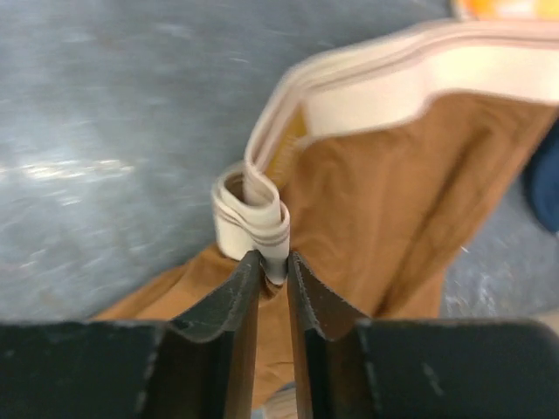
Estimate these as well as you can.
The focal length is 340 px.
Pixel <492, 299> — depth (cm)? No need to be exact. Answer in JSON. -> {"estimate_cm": 27}
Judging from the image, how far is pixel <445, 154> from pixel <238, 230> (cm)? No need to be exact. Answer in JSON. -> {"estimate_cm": 13}
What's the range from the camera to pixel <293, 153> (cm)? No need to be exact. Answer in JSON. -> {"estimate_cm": 18}
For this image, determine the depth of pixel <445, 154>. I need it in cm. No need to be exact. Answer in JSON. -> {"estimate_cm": 20}
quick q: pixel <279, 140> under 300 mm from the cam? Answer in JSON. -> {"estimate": true}
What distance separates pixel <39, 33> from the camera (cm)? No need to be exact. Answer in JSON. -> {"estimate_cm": 14}
